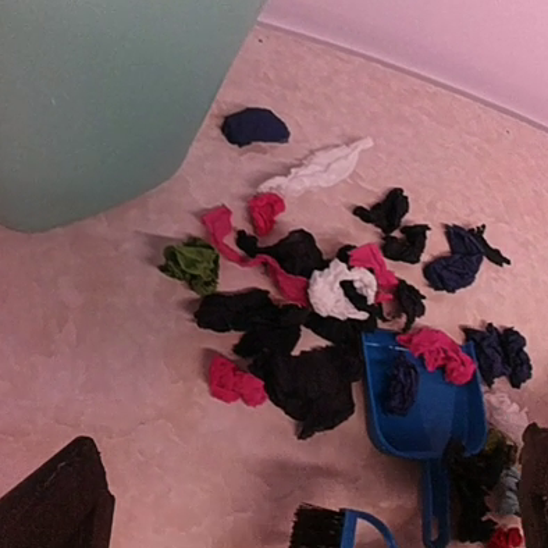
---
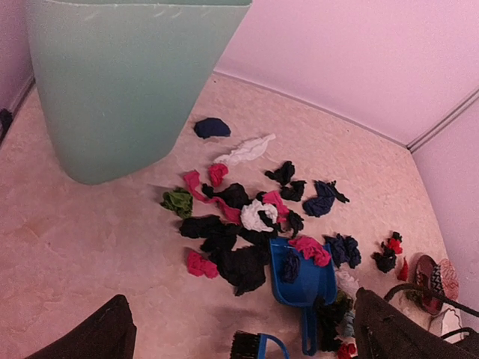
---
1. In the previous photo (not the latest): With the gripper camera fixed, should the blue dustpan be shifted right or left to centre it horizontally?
Left.
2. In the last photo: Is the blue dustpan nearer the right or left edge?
Right.
